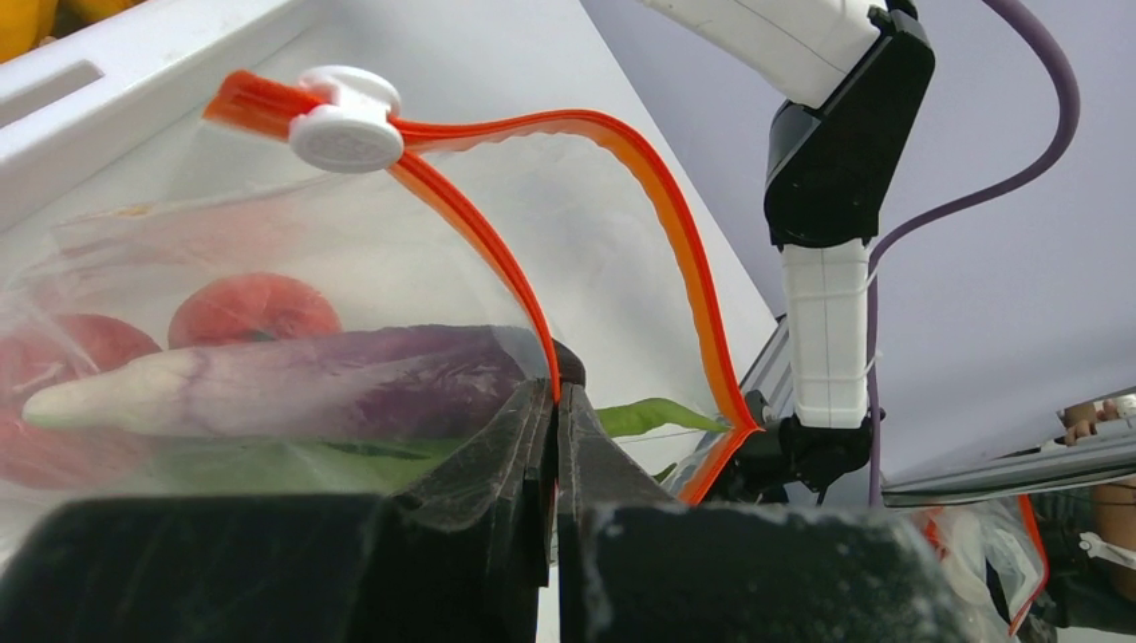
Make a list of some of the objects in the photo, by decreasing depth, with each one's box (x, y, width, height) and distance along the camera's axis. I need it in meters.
- white plastic tray: [0, 0, 776, 469], 0.528 m
- white plastic tray: [0, 0, 316, 230], 0.174 m

